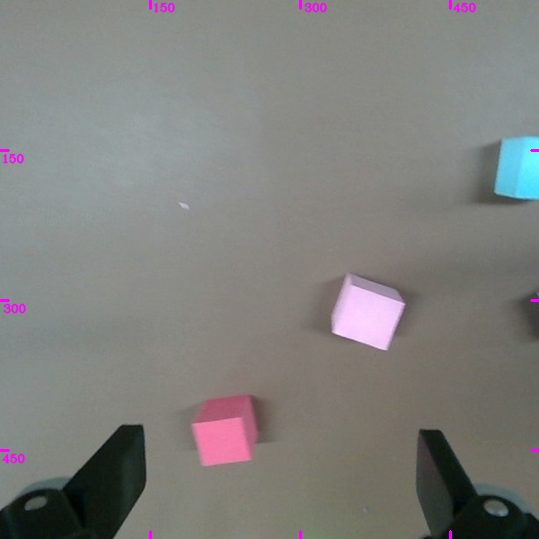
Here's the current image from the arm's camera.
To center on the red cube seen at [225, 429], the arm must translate left.
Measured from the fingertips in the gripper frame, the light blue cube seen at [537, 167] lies 24.1 cm right, 14.7 cm up and 32.2 cm forward.
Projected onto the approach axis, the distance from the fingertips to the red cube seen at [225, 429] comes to 37.9 cm.
